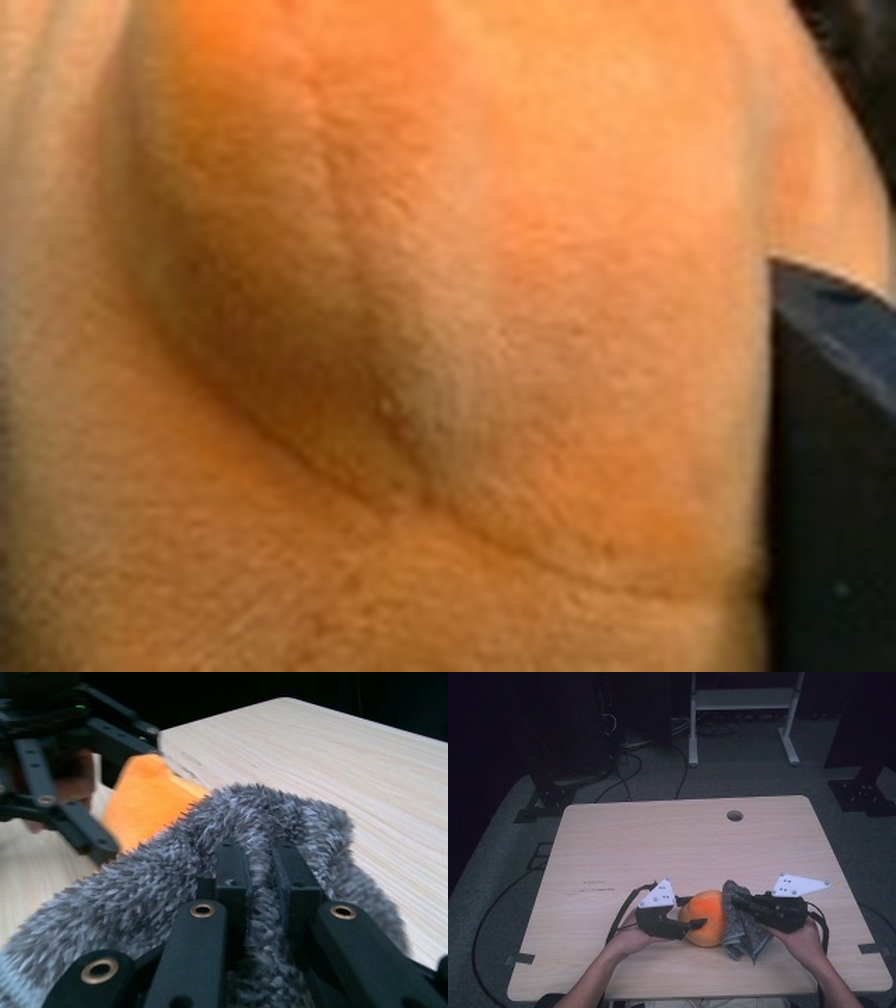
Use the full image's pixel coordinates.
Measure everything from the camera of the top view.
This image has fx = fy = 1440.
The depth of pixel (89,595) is 0.08 metres.
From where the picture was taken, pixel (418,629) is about 0.08 metres away.
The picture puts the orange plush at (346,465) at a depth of 0.08 metres.
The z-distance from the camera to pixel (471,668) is 0.08 metres.
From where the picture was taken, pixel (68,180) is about 0.08 metres away.
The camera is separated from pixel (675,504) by 0.08 metres.
